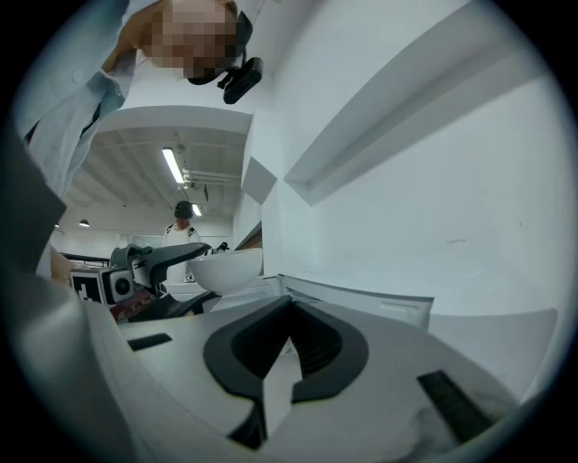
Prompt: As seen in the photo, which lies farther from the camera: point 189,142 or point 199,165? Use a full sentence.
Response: Comparing point 189,142 with point 199,165, the object at greater depth is point 199,165.

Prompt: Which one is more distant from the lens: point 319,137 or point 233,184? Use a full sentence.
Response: From the camera's viewpoint, the farther of point 319,137 and point 233,184 is point 233,184.

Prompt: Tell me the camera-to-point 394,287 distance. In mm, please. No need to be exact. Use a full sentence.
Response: In this image, the depth of point 394,287 is roughly 117mm.

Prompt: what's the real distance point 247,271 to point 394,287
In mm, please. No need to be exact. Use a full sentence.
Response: The 3D distance between point 247,271 and point 394,287 comes to 162mm.

